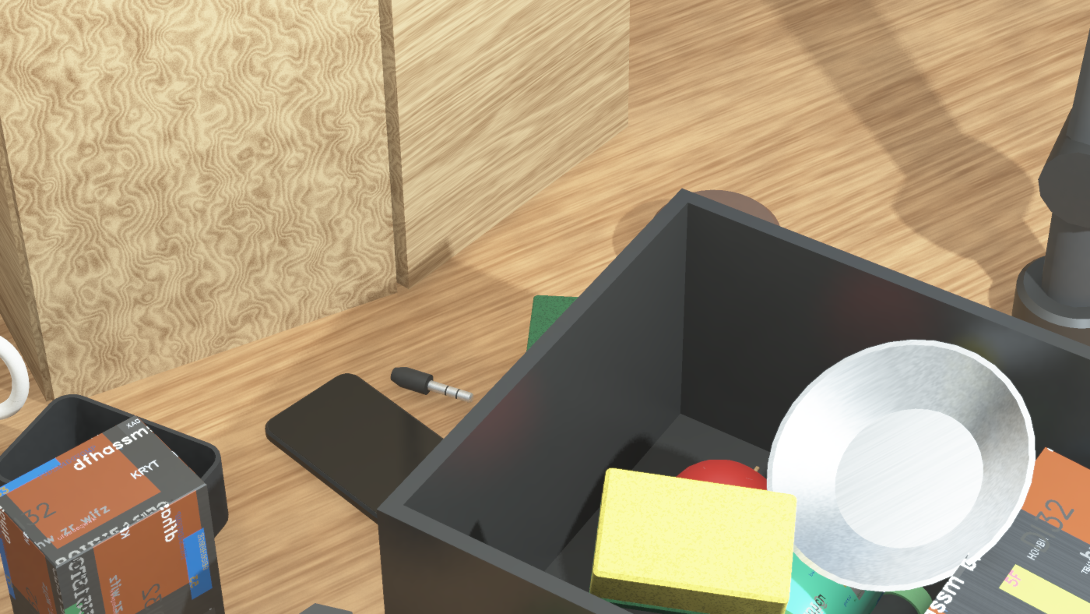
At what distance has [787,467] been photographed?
1.331m

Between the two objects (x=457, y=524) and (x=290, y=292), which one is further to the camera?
(x=290, y=292)

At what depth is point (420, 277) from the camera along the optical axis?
164.6 cm

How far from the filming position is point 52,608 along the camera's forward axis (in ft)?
4.256

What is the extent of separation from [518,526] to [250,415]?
0.237 m

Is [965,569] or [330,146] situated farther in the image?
[330,146]

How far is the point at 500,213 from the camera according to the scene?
1.688m

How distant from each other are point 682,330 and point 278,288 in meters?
0.265

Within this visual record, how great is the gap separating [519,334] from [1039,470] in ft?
1.338

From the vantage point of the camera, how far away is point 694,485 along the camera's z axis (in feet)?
4.214

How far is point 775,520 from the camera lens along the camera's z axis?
4.185ft

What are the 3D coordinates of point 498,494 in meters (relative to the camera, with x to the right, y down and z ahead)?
(-0.025, 0.101, 1.363)

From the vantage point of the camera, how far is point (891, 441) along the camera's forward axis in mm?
1330

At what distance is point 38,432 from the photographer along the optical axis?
1.492m

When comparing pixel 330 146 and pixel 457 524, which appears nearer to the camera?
pixel 457 524

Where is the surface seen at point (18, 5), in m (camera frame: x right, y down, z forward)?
(-0.286, -0.164, 1.378)

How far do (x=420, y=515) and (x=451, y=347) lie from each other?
0.352 m

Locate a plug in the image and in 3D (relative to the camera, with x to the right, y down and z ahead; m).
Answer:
[426,384], at (-0.073, 0.048, 1.565)
